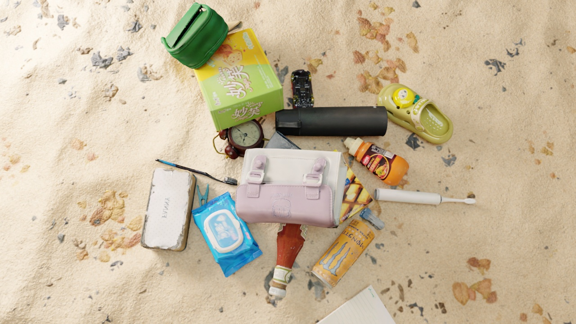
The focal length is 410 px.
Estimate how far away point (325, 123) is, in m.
0.872
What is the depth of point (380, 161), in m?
0.872
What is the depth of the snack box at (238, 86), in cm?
90.2
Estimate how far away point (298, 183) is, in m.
0.758
